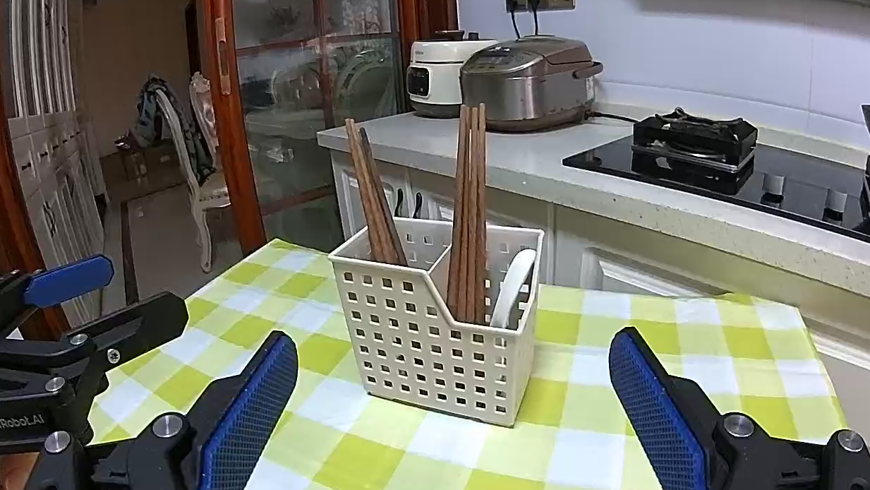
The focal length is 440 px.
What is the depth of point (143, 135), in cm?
188.8
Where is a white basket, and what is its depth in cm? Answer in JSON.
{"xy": [425, 359], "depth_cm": 32.9}
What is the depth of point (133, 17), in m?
3.63
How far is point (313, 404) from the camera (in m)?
0.37
